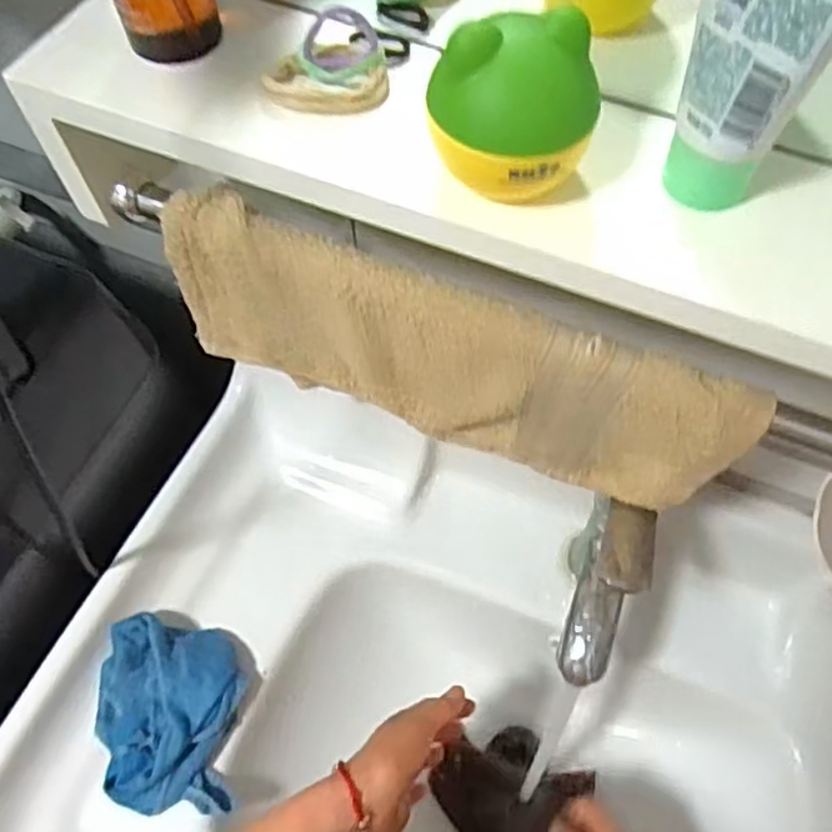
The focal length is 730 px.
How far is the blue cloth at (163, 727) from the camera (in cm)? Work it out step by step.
Edge pixels: (149, 612), (149, 816)
Physical size ≈ 15.5 cm
Size in the image = 816 − 612 = 204 px
Depth = focal length × physical size / size in the image = 730 × 15.5 / 204 = 55.5 cm
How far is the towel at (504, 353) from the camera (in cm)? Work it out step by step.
Edge pixels: (159, 221), (752, 446)
Physical size ≈ 37.1 cm
Size in the image = √((752 − 159)² + (446 − 221)²) = 634 px
Depth = focal length × physical size / size in the image = 730 × 37.1 / 634 = 42.7 cm
